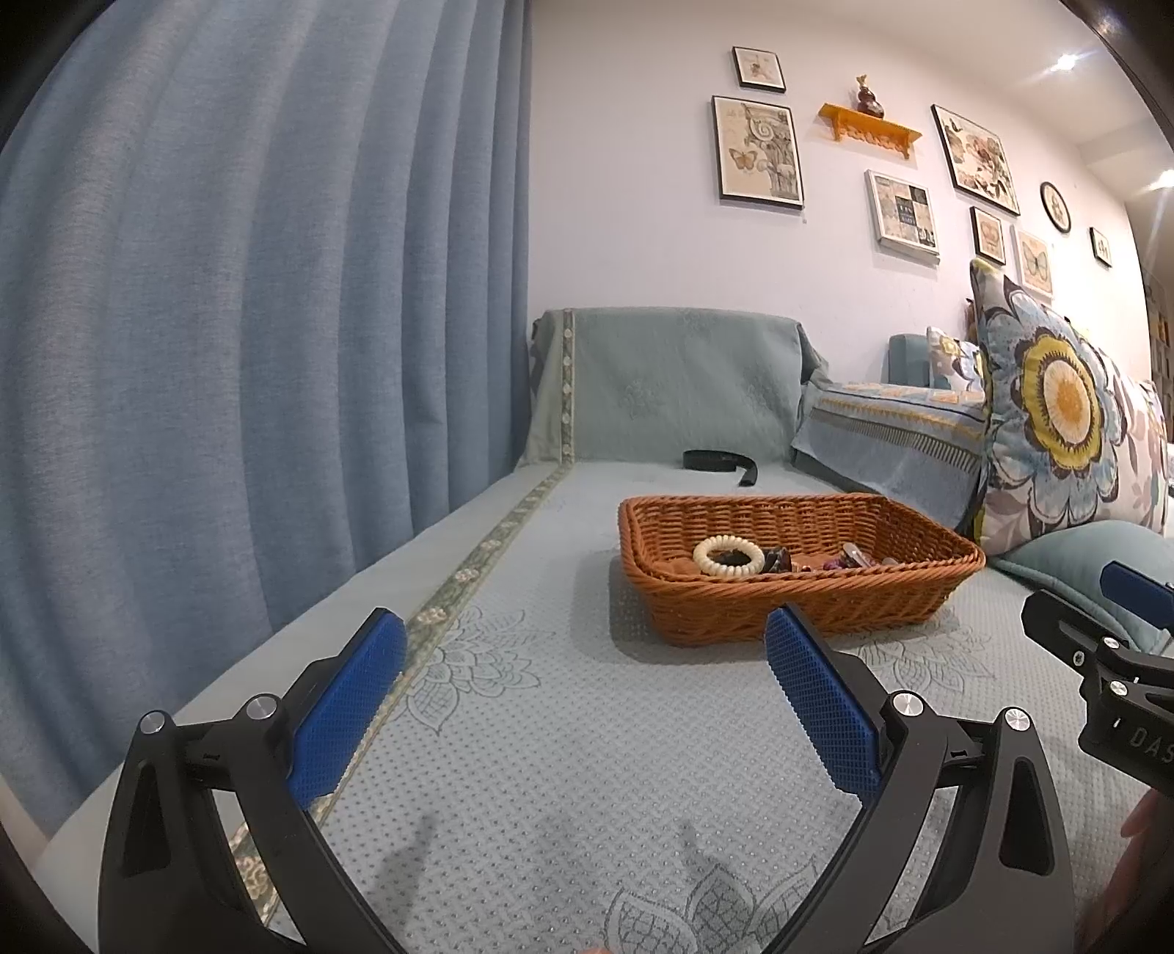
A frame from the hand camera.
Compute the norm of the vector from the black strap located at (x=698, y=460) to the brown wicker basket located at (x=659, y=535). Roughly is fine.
about 72 centimetres

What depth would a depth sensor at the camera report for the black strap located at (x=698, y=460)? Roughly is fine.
about 110 centimetres

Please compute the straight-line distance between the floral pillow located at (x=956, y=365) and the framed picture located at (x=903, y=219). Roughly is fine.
about 64 centimetres

